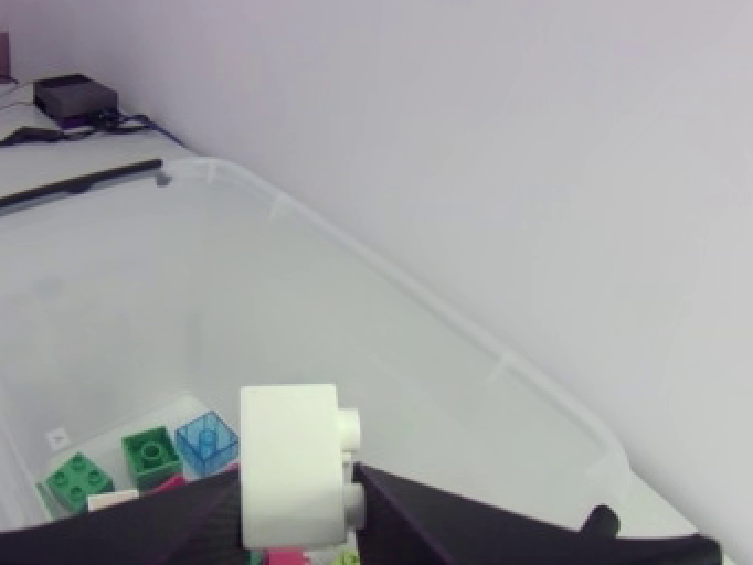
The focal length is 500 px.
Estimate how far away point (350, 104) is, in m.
0.522
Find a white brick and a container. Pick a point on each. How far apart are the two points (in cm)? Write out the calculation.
White brick: pixel (294, 464), depth ≈ 9.9 cm
Container: pixel (67, 195), depth ≈ 23.1 cm
Offset in the image plane ≈ 16.0 cm
Depth offset = 23.1 - 9.9 = 13.2 cm
Distance = √(offset in the image plane² + depth offset²) = √(16.0² + 13.2²) = 20.7 cm
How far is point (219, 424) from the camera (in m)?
0.331
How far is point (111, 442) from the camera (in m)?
0.332
